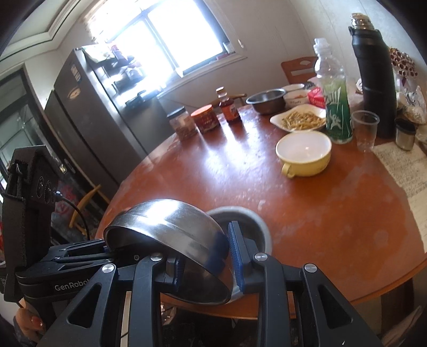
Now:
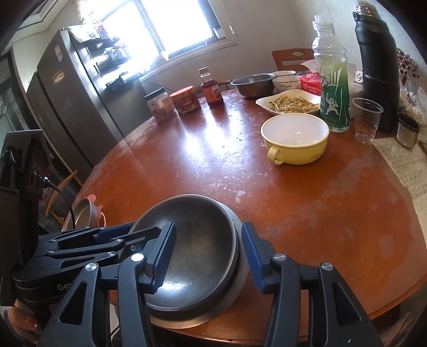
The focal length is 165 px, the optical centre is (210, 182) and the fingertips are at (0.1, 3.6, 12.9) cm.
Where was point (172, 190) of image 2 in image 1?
[202, 203]
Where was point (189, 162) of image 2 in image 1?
[215, 178]
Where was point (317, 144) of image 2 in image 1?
[322, 158]
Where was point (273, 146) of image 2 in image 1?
[285, 163]
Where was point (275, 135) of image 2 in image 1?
[288, 152]
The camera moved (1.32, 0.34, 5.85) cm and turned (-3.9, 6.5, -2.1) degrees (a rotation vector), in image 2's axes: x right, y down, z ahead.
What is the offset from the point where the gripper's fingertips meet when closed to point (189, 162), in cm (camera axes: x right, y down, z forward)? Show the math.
In image 1: (215, 178)
Lens distortion: small
Corrected for the turn = (215, 178) rotated by (3.9, -6.5, 2.1) degrees = (197, 167)
Parallax in x = 197 - 189 = 8 px, too small to triangulate
Estimated depth: about 34.3 cm
Right of the camera: about -4.6 cm
Down from the camera: about -4.2 cm
Offset = (right, down, depth) - fingertips = (-4.6, -4.2, 34.3) - (0.1, 3.6, 12.9) = (-4.7, -7.8, 21.4) cm
Between the fingers? no
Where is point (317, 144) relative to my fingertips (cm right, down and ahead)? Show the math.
In image 1: (322, 158)
Lens distortion: too large to triangulate
Estimated depth: about 18.3 cm
Right of the camera: about 14.3 cm
Down from the camera: about -5.1 cm
Offset = (right, down, depth) - fingertips = (14.3, -5.1, 18.3) - (0.1, 3.6, 12.9) = (14.2, -8.7, 5.4) cm
Between the fingers? no
